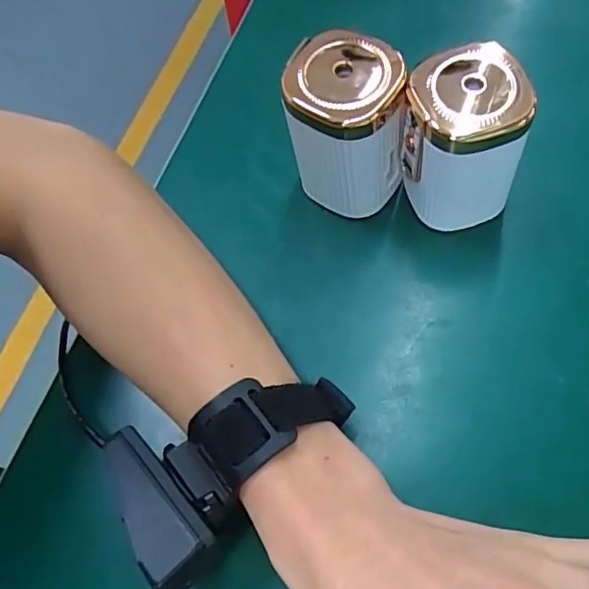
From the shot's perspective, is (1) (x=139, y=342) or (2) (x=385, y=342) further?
(2) (x=385, y=342)

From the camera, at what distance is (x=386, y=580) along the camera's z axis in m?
0.174

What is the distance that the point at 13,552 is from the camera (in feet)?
0.874

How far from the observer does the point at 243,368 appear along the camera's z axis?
0.234 m

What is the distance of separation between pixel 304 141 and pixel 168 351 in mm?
126

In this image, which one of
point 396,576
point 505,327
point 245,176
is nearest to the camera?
point 396,576

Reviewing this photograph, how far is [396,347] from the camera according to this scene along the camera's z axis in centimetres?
27.2

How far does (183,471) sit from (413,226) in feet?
0.597

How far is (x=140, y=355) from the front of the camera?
243 mm

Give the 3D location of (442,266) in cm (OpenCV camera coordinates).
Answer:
(8.3, -1.5, 29.1)

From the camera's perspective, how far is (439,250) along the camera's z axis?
299 mm

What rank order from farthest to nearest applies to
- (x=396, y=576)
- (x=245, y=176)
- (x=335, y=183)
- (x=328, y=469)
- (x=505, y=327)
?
1. (x=245, y=176)
2. (x=335, y=183)
3. (x=505, y=327)
4. (x=328, y=469)
5. (x=396, y=576)

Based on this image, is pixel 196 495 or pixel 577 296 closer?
pixel 196 495

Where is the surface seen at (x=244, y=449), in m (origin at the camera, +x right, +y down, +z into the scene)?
(-0.019, 0.062, 0.209)

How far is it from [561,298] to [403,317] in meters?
0.086

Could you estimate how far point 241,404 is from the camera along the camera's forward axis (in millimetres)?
218

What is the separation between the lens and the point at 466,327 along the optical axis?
27.4 cm

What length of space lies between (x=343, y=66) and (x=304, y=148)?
0.143ft

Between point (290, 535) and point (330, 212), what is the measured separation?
0.605 feet

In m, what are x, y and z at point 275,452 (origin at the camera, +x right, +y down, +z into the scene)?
(-0.007, 0.063, 0.211)

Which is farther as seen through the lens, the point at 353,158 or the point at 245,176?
the point at 245,176

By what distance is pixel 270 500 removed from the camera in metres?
0.205

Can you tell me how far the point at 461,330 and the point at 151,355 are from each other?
153 millimetres
